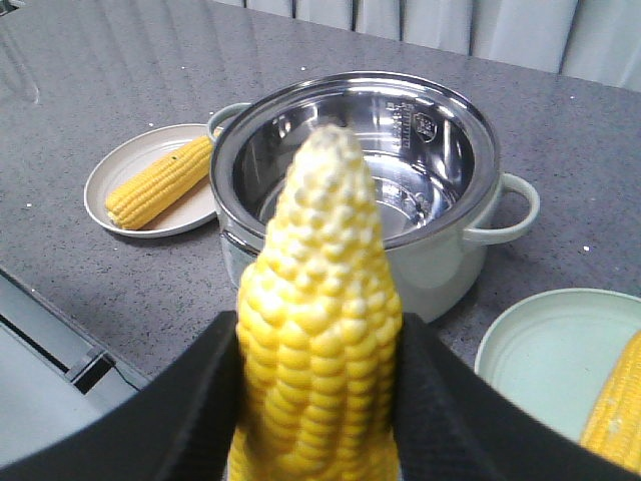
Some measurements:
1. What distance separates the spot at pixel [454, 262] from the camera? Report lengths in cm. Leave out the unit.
37.4
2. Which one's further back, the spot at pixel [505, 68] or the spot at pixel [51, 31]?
spot at pixel [51, 31]
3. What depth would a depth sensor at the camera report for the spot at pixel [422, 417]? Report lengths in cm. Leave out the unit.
9.1
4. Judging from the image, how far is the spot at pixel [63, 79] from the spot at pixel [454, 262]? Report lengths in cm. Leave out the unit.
75.3
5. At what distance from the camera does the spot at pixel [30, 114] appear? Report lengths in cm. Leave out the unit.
76.7
